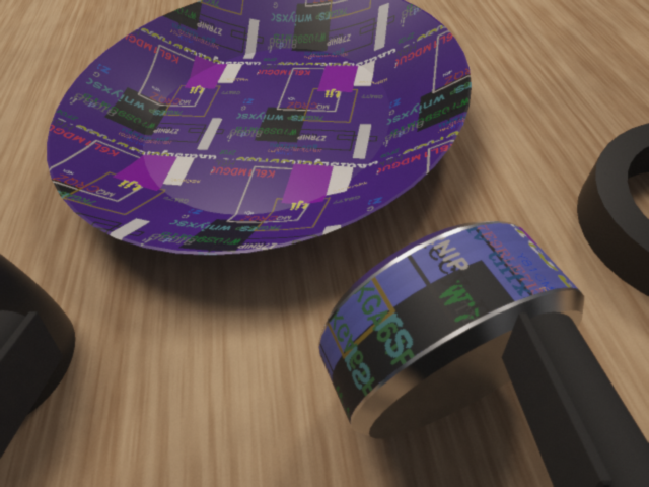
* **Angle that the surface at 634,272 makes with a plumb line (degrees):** 0
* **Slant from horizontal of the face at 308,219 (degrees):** 32
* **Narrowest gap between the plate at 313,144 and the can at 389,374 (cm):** 4.9
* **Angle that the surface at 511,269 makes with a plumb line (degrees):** 75
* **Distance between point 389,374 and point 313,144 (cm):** 18.4
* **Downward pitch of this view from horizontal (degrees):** 54
